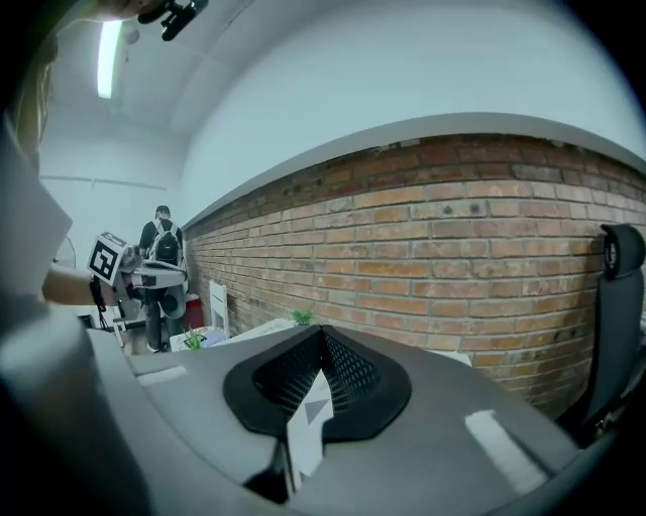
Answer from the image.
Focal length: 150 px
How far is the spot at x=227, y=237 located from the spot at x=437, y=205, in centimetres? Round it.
Close to 125 cm.
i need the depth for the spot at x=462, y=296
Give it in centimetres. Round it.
Somewhere near 35 cm.
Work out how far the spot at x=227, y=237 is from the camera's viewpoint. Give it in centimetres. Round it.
The spot at x=227, y=237 sits about 102 cm away.
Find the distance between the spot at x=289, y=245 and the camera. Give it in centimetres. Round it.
I'd estimate 69 cm.
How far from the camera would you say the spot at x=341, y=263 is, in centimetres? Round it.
Maybe 55 cm.
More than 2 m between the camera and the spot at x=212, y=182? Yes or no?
no
